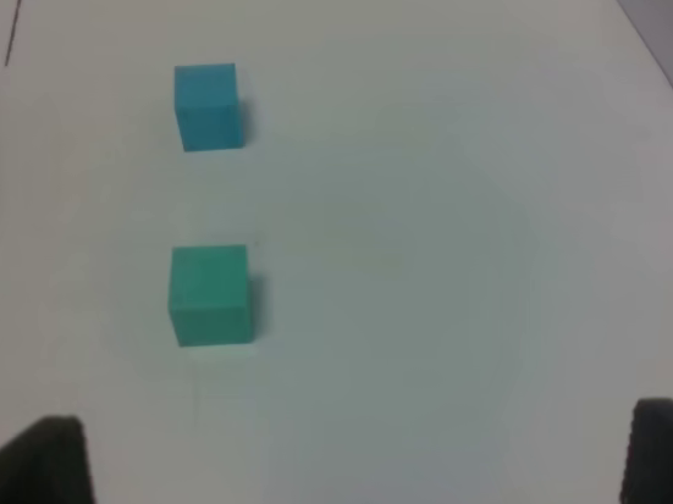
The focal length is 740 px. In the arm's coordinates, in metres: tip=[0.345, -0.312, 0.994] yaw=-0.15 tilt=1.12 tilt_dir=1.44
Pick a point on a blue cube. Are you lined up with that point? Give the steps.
Blue cube: pixel (205, 105)
Going straight down, the gripper lands: below the picture
Gap right in the picture ≈ -0.073 m
Gap up in the picture ≈ 0.332 m
Picture right, in the arm's axes = (cos(yaw), sin(yaw)) = (cos(-0.15), sin(-0.15)) = (0.989, -0.149)
Picture up, in the arm's axes = (-sin(yaw), cos(yaw)) = (0.149, 0.989)
Move = gap right · picture right + gap up · picture up = -0.073 · (0.989, -0.149) + 0.332 · (0.149, 0.989) = (-0.023, 0.339) m
Goal = tip + move = (0.345, -0.312) + (-0.023, 0.339) = (0.322, 0.027) m
Distance to move = √((-0.023)² + 0.339²) = 0.340 m
Lined up (within 0.02 m)? 0.340 ≥ 0.02, so no
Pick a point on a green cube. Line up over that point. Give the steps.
Green cube: pixel (210, 293)
Going straight down, the gripper lands: below the picture
Gap right in the picture ≈ -0.059 m
Gap up in the picture ≈ 0.186 m
Picture right, in the arm's axes = (cos(yaw), sin(yaw)) = (cos(-0.15), sin(-0.15)) = (0.989, -0.149)
Picture up, in the arm's axes = (-sin(yaw), cos(yaw)) = (0.149, 0.989)
Move = gap right · picture right + gap up · picture up = -0.059 · (0.989, -0.149) + 0.186 · (0.149, 0.989) = (-0.031, 0.193) m
Goal = tip + move = (0.345, -0.312) + (-0.031, 0.193) = (0.314, -0.119) m
Distance to move = √((-0.031)² + 0.193²) = 0.195 m
Lined up before moving (within 0.02 m)? 0.195 ≥ 0.02, so no
